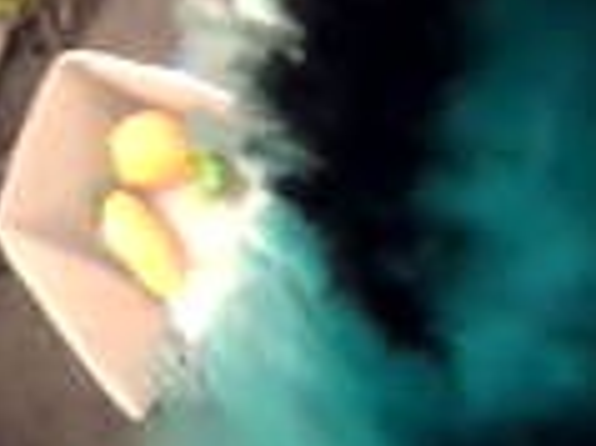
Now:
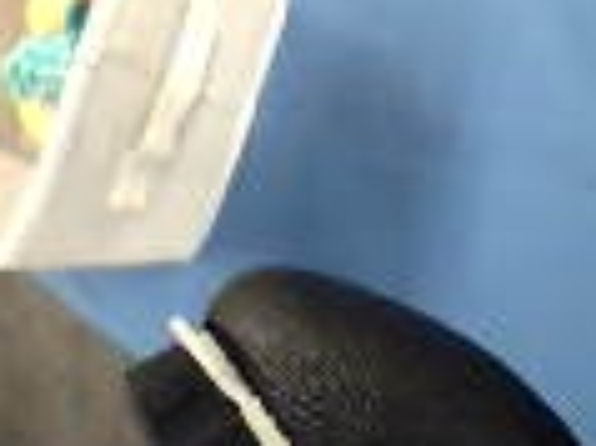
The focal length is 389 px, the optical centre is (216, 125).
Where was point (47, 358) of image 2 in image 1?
[74, 385]
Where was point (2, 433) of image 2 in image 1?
out of view
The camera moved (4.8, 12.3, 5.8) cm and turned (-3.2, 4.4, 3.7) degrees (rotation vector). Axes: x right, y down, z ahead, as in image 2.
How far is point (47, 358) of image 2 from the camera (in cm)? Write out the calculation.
In image 1: (74, 385)
Lens distortion: too large to triangulate
Estimated depth: about 139.9 cm
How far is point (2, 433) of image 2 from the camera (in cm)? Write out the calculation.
In image 1: out of view, so can't triangulate
Estimated depth: about 145.8 cm
